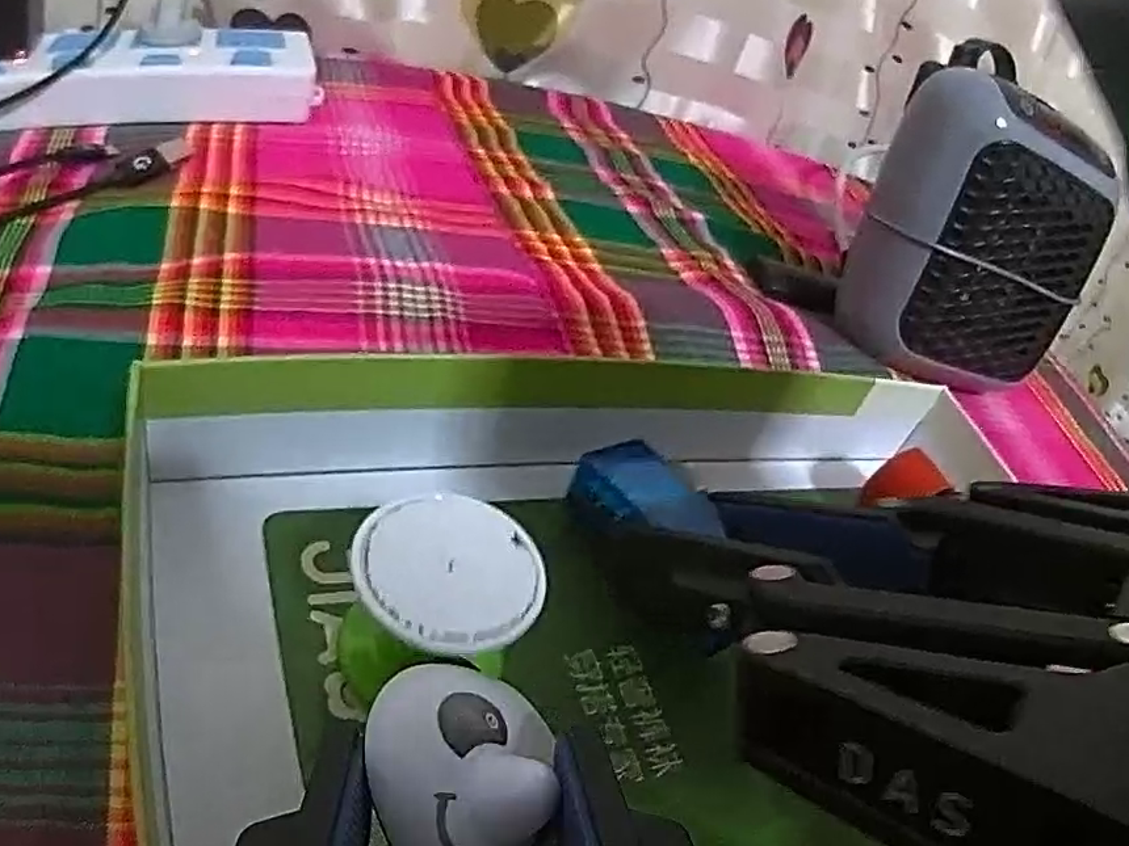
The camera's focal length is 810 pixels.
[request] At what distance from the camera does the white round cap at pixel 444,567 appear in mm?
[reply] In camera coordinates, the white round cap at pixel 444,567 has a depth of 137 millimetres.
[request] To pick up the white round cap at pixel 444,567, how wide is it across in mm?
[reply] The white round cap at pixel 444,567 has a width of 34 millimetres.
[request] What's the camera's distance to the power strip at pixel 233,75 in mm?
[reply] The power strip at pixel 233,75 sits 297 millimetres from the camera.
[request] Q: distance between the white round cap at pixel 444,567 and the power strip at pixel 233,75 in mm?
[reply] The distance from the white round cap at pixel 444,567 to the power strip at pixel 233,75 is 276 millimetres.
